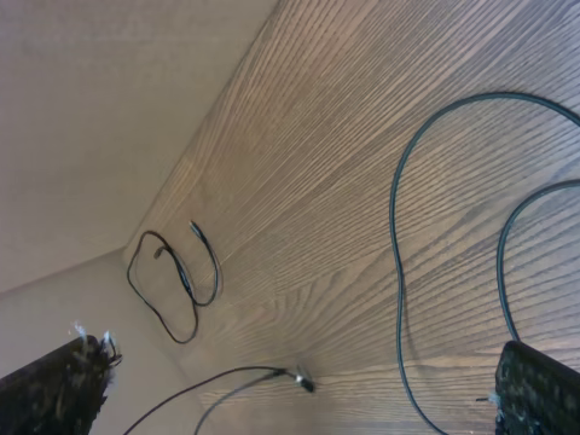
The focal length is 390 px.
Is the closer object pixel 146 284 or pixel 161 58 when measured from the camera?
pixel 161 58

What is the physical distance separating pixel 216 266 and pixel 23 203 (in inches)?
10.81

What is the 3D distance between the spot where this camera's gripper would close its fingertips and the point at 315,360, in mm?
469

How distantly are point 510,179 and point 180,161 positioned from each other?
18.56 inches

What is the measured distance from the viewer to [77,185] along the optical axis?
1.719ft

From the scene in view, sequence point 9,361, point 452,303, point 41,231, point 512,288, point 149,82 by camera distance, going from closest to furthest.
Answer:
point 512,288
point 452,303
point 149,82
point 41,231
point 9,361

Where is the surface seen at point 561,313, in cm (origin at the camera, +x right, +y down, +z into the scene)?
(20.6, 7.3, 28.6)

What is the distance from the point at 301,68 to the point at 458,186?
0.619 ft

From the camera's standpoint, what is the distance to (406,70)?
309 millimetres

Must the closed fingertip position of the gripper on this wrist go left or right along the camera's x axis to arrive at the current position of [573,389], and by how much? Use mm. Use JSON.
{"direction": "right", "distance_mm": 46}

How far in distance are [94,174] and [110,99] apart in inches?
6.32

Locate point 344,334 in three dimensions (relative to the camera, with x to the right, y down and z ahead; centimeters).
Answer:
(6.7, 14.1, 47.2)

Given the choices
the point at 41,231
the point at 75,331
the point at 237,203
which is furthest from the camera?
the point at 75,331

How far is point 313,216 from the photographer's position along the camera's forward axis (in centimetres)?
44.3

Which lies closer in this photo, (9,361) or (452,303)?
(452,303)

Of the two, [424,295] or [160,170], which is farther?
[160,170]

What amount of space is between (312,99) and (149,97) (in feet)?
0.573

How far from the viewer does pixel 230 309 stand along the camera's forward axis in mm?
660

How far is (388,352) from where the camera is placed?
0.430 m

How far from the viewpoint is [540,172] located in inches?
10.41

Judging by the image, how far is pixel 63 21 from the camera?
28.1cm

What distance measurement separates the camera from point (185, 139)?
559 mm

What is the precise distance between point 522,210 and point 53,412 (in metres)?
0.303

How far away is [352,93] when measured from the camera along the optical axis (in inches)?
13.86

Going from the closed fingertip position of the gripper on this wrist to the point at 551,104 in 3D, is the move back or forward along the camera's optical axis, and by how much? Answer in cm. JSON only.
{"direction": "forward", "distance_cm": 15.1}

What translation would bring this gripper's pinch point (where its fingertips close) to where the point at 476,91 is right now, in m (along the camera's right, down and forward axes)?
(0.131, -0.126, 0.182)

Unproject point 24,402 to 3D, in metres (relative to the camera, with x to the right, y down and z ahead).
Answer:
(-0.044, 0.031, 0.067)
